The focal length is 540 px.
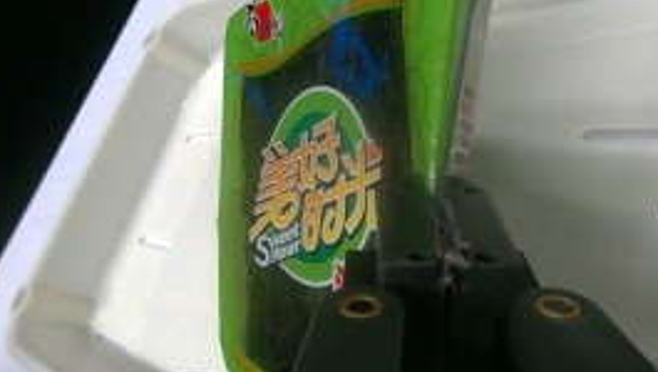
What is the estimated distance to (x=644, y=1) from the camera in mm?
166

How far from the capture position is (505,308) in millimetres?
74

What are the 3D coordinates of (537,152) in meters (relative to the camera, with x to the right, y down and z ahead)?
(0.067, -0.011, 0.169)

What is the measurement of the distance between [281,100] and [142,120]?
0.18m

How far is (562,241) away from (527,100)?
0.05m

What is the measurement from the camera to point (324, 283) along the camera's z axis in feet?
0.43

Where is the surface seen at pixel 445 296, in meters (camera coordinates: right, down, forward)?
(0.017, 0.016, 0.078)

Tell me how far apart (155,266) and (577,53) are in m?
0.23

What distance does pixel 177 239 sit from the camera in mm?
286

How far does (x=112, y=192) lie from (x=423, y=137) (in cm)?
25.5

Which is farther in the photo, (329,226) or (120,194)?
(120,194)

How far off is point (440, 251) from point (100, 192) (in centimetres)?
27.1

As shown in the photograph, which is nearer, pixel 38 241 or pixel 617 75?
pixel 617 75

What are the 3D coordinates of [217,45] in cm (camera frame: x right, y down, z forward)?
(-6.7, -8.5, 33.4)

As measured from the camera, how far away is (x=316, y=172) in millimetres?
142

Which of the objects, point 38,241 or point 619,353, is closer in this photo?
point 619,353

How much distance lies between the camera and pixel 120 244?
31.5 centimetres

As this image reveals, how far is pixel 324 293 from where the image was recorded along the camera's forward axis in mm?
132

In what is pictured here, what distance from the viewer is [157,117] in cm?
33.0

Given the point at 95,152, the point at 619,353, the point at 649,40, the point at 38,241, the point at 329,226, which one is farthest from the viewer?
the point at 38,241

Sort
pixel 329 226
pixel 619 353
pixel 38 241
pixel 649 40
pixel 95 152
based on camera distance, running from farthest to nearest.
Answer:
1. pixel 38 241
2. pixel 95 152
3. pixel 649 40
4. pixel 329 226
5. pixel 619 353

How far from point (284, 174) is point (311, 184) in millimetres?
19

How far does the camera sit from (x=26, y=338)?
27.5 cm
